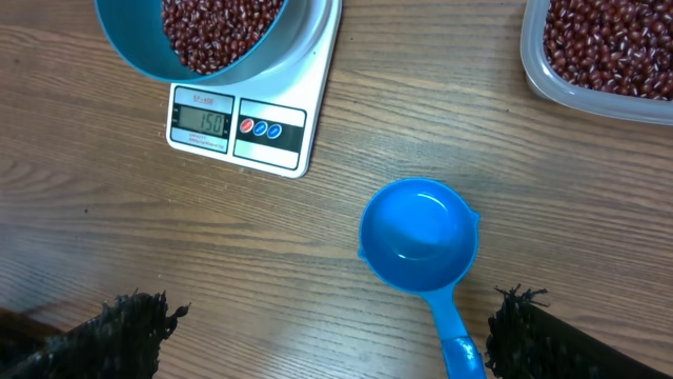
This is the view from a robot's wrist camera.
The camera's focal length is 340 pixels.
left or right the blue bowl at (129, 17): left
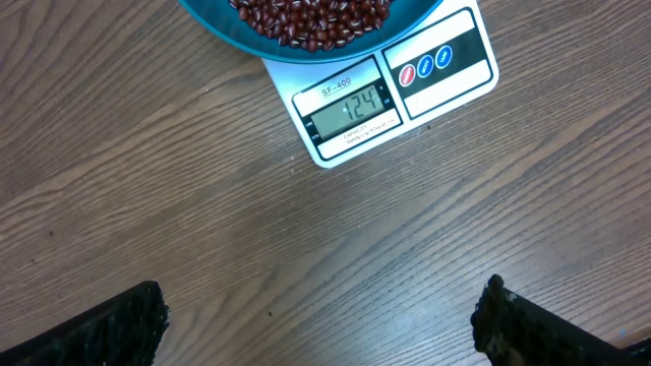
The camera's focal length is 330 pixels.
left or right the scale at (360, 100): right
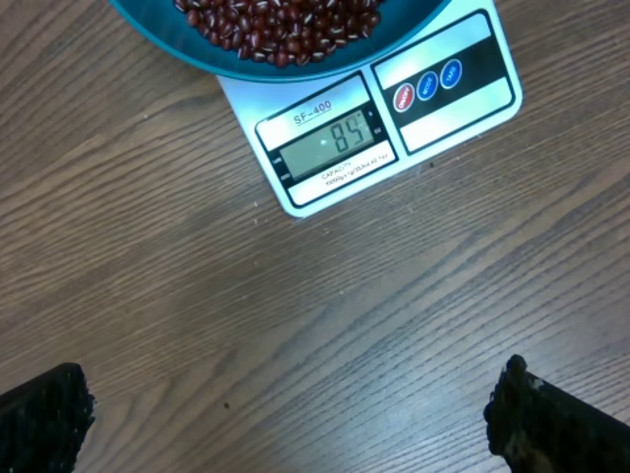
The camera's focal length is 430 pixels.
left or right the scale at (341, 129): right
